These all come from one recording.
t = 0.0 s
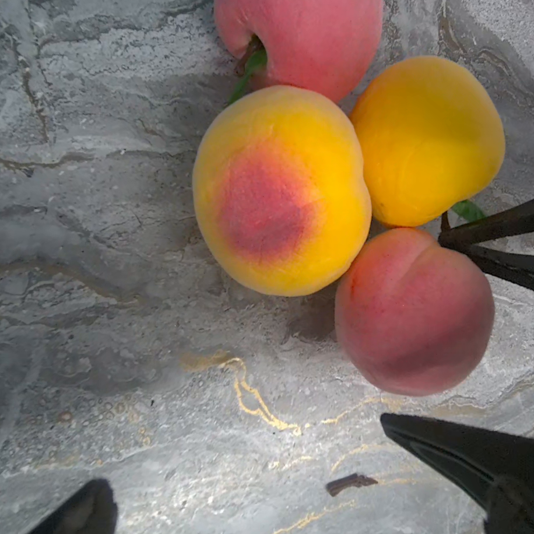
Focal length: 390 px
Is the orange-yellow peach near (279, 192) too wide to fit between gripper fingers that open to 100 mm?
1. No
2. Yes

1.

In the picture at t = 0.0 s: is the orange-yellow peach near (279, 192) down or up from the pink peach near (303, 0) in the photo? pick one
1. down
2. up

1.

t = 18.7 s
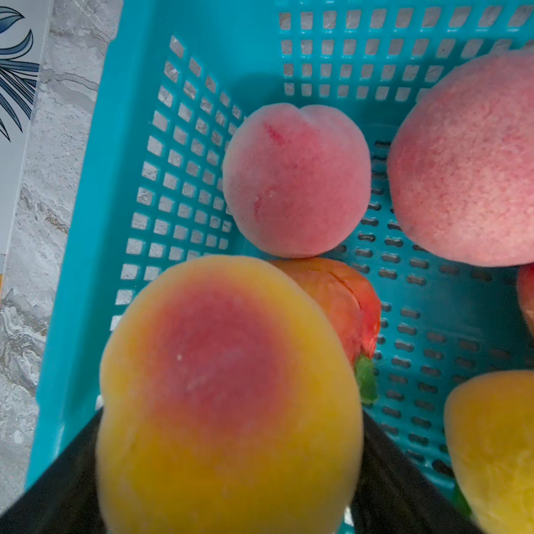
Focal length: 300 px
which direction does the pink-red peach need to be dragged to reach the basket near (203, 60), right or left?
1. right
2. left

2.

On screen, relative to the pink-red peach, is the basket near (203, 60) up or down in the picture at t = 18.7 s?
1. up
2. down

1.

